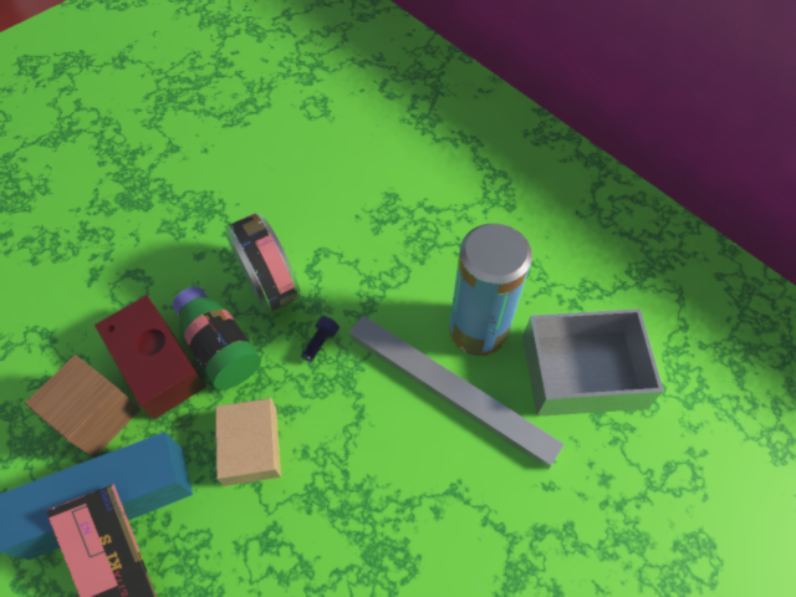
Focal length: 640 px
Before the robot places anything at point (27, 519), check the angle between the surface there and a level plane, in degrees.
0

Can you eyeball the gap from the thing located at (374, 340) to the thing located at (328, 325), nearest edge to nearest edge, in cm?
1

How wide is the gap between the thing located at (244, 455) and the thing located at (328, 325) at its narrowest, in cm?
5

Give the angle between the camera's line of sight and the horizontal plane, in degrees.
61

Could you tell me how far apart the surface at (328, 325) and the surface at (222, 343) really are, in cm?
9

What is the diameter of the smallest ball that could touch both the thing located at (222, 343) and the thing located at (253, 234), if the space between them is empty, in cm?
3

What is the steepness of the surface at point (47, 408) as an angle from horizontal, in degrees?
0

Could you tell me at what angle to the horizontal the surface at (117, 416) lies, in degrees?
90

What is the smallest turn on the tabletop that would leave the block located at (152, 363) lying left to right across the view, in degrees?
54

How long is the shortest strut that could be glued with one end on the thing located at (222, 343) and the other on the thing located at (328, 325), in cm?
3

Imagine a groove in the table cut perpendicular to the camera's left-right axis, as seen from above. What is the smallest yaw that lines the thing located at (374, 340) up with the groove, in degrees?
54

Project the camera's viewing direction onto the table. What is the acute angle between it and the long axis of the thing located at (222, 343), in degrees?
36

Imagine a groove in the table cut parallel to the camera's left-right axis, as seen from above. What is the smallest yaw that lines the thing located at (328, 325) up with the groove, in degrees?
62

